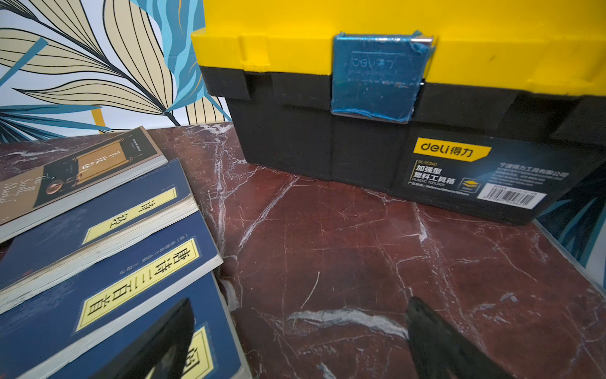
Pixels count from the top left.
Give me the range from the camera to the navy book seen at (57, 324). Give it in centimetres. Digits only.
16.5

how much do we shift the wrist sideways to center the fingers on the navy book seen at (57, 324)
Give it in centimetres.
left 18.7

Is the navy book seen at (57, 324) higher or lower than the gripper's aim point in the wrist camera, and by what distance in centimetres?
down 7.6

